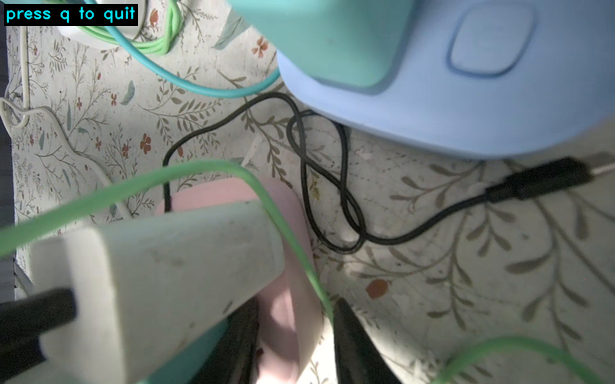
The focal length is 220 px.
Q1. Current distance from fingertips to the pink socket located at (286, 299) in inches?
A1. approx. 0.5 inches

